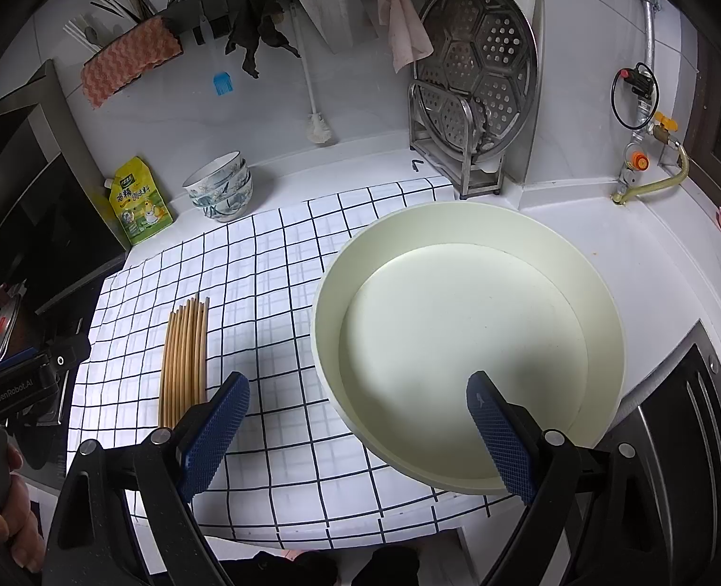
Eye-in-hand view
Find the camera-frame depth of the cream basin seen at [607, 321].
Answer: About 206 mm.
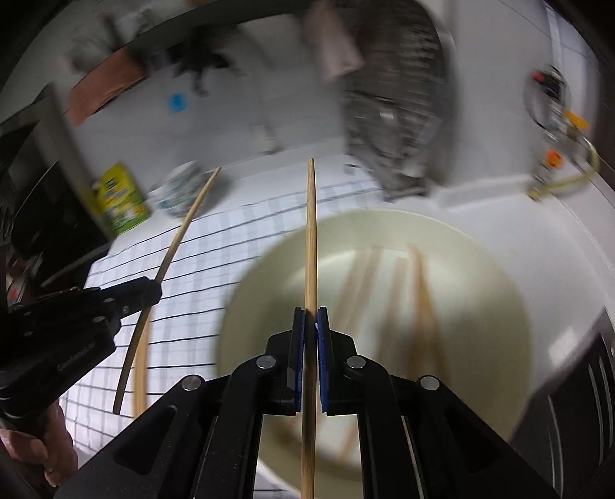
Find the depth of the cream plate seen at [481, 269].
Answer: About 207 mm.
